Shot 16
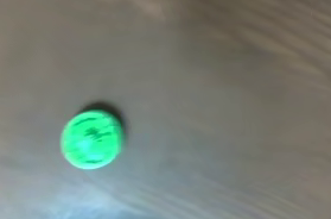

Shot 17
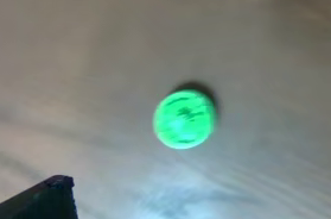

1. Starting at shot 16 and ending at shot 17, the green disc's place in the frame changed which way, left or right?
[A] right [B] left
[A] right
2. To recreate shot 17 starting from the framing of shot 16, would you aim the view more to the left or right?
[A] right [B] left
[B] left
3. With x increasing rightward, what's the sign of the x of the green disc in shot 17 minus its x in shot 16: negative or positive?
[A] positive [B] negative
[A] positive
